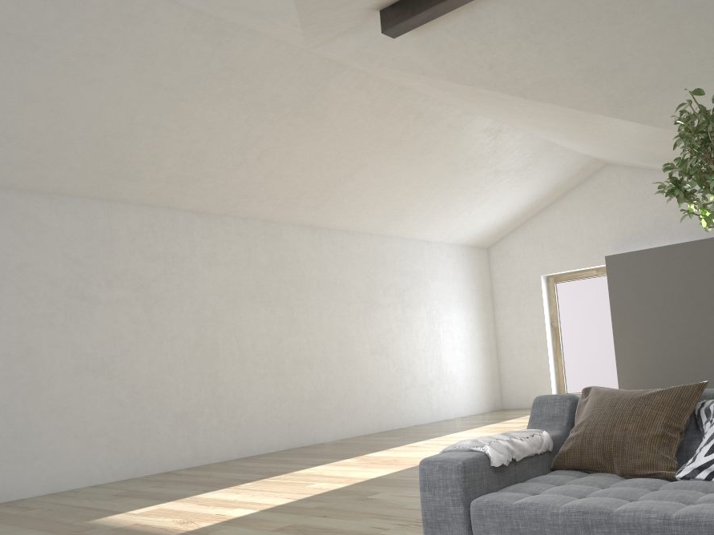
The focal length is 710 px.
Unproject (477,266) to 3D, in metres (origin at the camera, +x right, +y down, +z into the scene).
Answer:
(2.02, -0.02, 11.86)

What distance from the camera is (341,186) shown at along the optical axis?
8.69 metres

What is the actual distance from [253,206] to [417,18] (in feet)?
11.7

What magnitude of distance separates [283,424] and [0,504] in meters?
3.15

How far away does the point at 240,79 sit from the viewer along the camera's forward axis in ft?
21.3

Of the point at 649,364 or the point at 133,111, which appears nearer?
the point at 133,111

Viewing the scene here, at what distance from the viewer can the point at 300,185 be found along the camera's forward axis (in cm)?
837

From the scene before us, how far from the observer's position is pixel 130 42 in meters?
5.74

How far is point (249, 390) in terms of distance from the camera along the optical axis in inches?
325

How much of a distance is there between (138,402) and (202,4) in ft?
12.8

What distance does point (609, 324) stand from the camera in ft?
35.2

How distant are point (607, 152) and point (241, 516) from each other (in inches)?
274

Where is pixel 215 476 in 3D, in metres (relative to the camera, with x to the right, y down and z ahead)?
(-1.30, 1.94, 6.62)

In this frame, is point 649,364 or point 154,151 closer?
point 154,151

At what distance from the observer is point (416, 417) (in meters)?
10.2

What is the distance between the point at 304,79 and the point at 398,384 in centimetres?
484

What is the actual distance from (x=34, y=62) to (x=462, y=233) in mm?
6967

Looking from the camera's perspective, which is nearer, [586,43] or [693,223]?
[586,43]

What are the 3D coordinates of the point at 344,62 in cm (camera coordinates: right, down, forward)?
(-11, -186, 665)

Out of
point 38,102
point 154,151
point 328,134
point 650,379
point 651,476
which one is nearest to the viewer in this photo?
point 651,476

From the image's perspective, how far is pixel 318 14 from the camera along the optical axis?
17.1 ft

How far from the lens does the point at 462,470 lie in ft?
7.75

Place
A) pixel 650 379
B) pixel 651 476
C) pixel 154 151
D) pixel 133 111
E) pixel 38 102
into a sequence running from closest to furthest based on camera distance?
pixel 651 476, pixel 38 102, pixel 133 111, pixel 154 151, pixel 650 379
